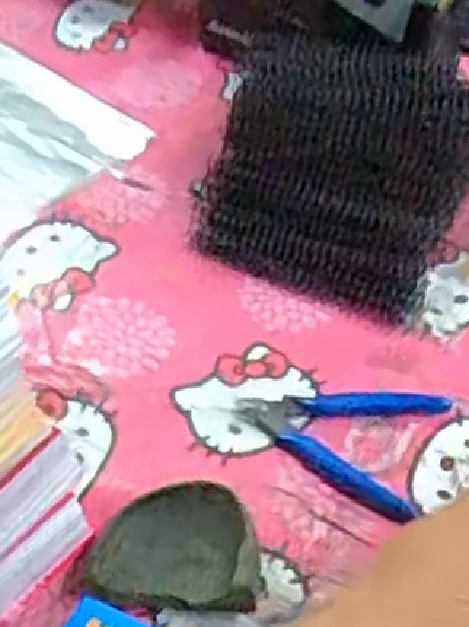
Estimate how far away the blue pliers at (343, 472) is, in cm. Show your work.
Opposite edges: (231, 410), (452, 402)
Physical size parallel to the image plane ≈ 13.1 cm
Size in pixels = √((452 - 231)² + (410 - 402)²) = 221 px
Focal length ≈ 1060 px
Distance = focal length × physical size / size in pixels = 1060 × 13.1 / 221 = 62.8 cm
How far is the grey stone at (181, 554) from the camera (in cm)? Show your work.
Opposite edges: (83, 559), (260, 559)
Physical size parallel to the image plane ≈ 9.7 cm
Size in pixels = 260 - 83 = 177 px
Distance = focal length × physical size / size in pixels = 1060 × 9.7 / 177 = 58.1 cm
